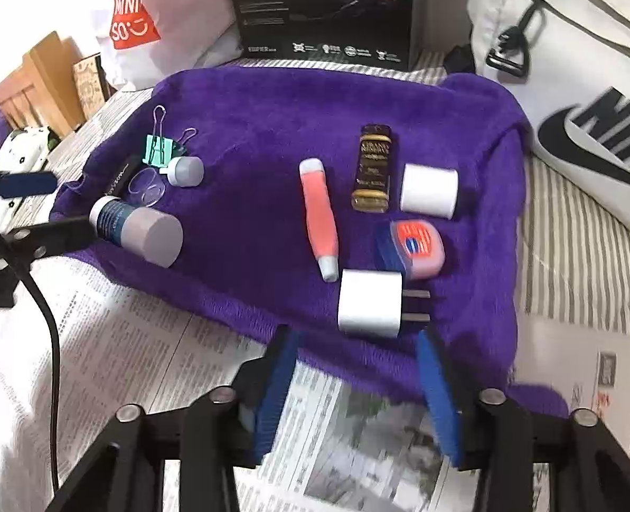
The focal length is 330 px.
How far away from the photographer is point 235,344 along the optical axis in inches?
6.92

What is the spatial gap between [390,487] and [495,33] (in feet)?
0.98

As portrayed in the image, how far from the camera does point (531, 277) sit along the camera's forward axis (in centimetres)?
16.7

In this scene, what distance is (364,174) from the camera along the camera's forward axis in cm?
20.6

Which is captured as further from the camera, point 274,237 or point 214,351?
point 274,237

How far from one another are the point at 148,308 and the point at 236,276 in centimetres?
6.9

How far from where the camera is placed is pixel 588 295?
153mm

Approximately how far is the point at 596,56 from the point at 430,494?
27.6 cm

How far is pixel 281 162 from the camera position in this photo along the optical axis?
0.24 meters

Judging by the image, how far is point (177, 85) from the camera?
0.29m

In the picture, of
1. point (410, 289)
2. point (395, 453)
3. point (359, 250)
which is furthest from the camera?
point (359, 250)

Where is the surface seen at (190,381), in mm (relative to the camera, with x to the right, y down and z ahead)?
(-73, 71, 168)

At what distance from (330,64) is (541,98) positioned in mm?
234

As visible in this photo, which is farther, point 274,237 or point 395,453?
point 274,237

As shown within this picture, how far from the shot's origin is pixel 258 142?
0.831ft

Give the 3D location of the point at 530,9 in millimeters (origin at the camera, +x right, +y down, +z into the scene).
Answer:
(140, -171, 137)

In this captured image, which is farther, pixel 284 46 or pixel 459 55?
pixel 284 46

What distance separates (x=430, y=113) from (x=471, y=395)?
0.21m

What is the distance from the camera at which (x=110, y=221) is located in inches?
7.44

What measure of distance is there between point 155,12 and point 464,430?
0.41m

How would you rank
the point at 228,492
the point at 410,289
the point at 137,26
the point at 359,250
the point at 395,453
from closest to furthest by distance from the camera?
1. the point at 228,492
2. the point at 395,453
3. the point at 410,289
4. the point at 359,250
5. the point at 137,26

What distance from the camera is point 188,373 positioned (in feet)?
0.56

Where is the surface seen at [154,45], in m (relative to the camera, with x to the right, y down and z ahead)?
(-0.198, -0.241, 0.291)
